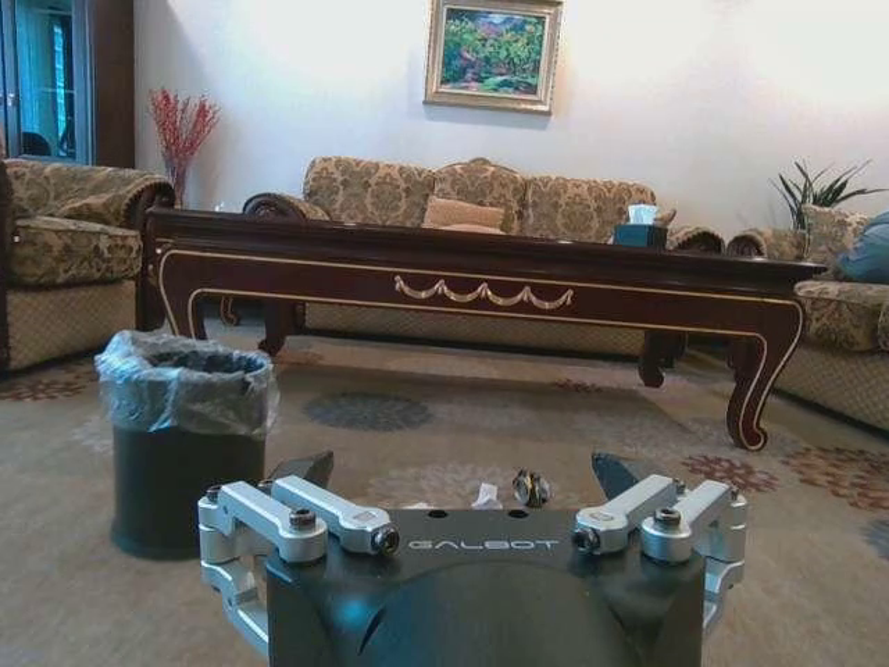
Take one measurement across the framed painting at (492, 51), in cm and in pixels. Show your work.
Actual size: about 77.5 cm
Edges: (430, 46), (555, 57)
Size in the image = sqrt((555 - 430)^2 + (57 - 46)^2) = 125 px
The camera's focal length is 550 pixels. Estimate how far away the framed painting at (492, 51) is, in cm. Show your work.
Depth = focal length * actual size / size in the image = 550 * 77.5 / 125 = 341.0 cm
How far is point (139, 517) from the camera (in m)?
0.77
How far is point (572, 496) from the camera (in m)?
1.09
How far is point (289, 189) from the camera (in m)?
3.44
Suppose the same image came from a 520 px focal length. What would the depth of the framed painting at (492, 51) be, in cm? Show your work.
Depth = focal length * actual size / size in the image = 520 * 77.5 / 125 = 322.4 cm
